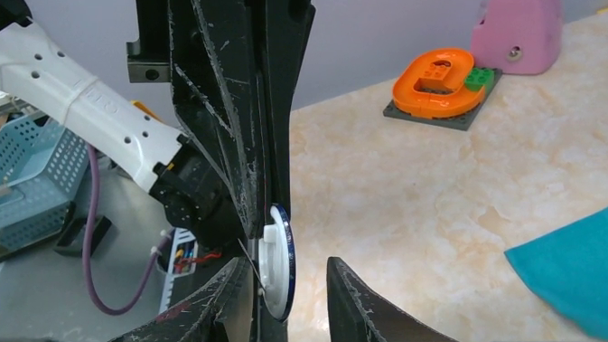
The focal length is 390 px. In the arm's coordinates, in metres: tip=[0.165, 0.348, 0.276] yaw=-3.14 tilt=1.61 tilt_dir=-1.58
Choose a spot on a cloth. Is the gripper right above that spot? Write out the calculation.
Cloth: at (599, 267)
Where the gripper would land: (287, 265)
Error right in the picture: about 0.222 m
Error up in the picture: about 0.119 m
Picture right, in the arm's axes = (cos(yaw), sin(yaw)) = (cos(-3.14), sin(-3.14)) = (-1.000, -0.002)
Picture up, in the arm's axes = (-sin(yaw), cos(yaw)) = (0.002, -1.000)
Move = error right * picture right + error up * picture up = 0.222 * (-1.000, -0.002) + 0.119 * (0.002, -1.000) = (-0.222, -0.119) m
Target = tip + move = (0.165, 0.348) + (-0.222, -0.119) = (-0.057, 0.229) m
Length of the move = sqrt((-0.222)^2 + (-0.119)^2) = 0.252 m
Lined up (within 0.02 m)? 0.252 >= 0.02, so no
